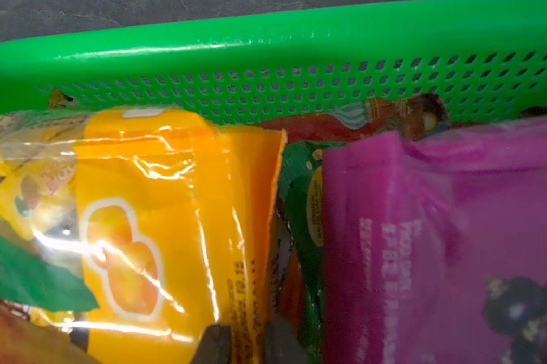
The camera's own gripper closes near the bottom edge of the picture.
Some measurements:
Question: Determine the left-right offset of the purple bag @ [541, 253] from the fingertips. Report lengths in millimeters. Digits only. Use signs: + is right.
Answer: 70

Question: Say whether the yellow-orange candy bag @ [65, 238] is left of the gripper.
Answer: Yes

Question: How far does the TCP still need to travel forward to reach the level of the yellow-orange candy bag @ [65, 238]? Report lengths in millimeters. Digits only.
Answer: 19

Question: If I'm looking through this camera, how far away is the purple bag @ [541, 253]? Report lengths in millimeters. Digits only.
Answer: 84

